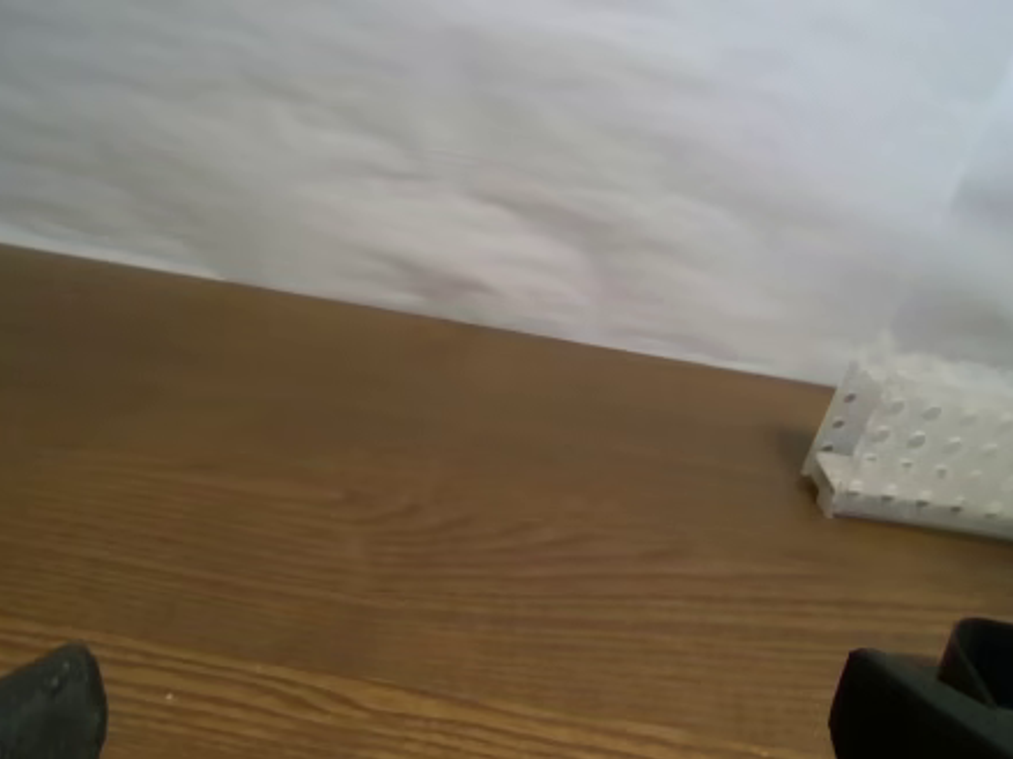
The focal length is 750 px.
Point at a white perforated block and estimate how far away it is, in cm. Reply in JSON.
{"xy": [965, 447], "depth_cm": 44.2}
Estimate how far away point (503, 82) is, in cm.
54.5
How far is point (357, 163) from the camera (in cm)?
58.5
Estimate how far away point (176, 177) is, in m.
0.61
